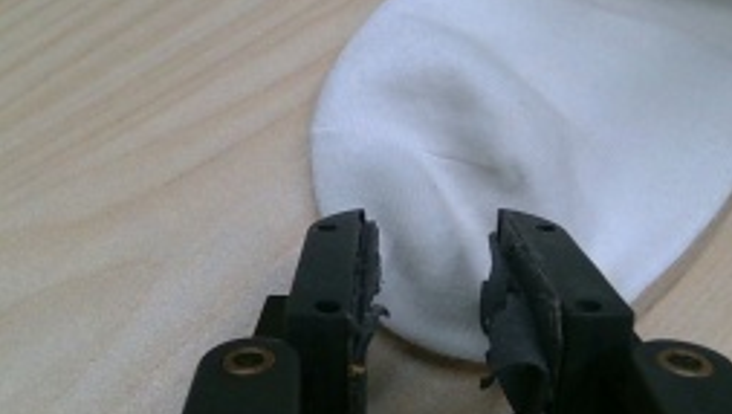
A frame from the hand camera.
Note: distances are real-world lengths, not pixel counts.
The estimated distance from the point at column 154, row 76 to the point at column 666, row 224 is 0.113 m.
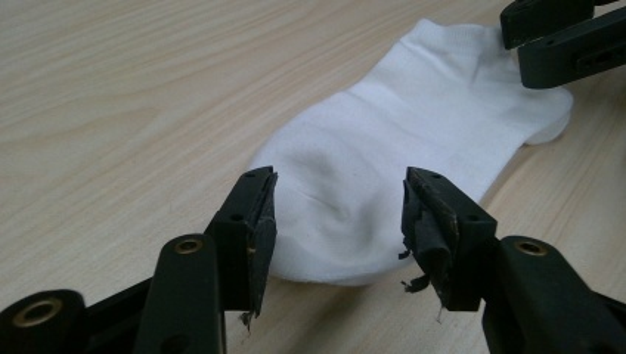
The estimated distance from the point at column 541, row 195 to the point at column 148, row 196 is 0.172 m.
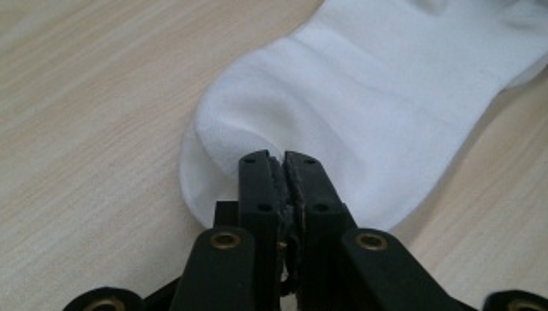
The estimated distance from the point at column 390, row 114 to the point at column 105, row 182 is 0.108 m.
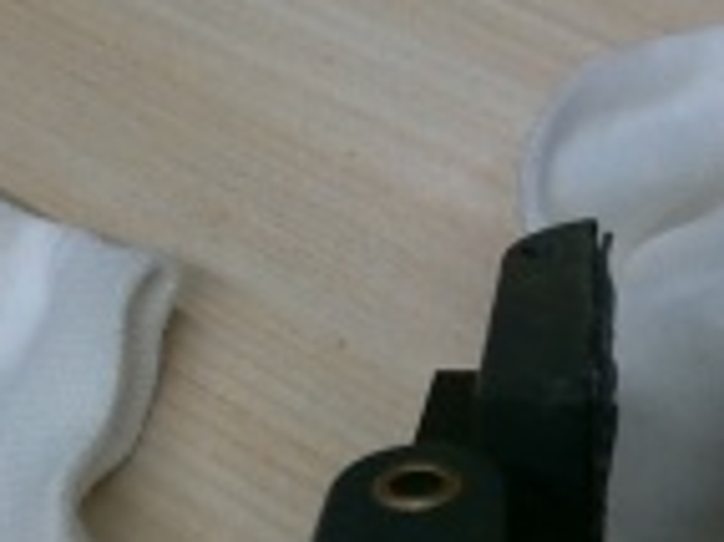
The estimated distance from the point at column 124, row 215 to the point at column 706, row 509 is 0.106 m.
